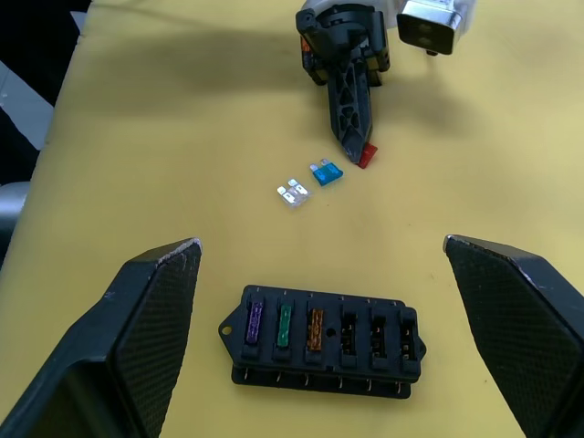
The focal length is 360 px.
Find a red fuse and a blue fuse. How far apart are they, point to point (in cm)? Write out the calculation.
Red fuse: at (366, 155), depth ≈ 25.7 cm
Blue fuse: at (325, 172), depth ≈ 24.7 cm
Offset across the image ≈ 3.3 cm
Depth offset = 25.7 - 24.7 = 1.0 cm
Total distance = √(offset across the image² + depth offset²) = √(3.3² + 1.0²) = 3.4 cm
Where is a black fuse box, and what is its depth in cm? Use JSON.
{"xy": [323, 353], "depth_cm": 16.8}
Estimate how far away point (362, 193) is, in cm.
24.8
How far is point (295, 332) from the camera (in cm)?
17.1
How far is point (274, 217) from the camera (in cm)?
23.1
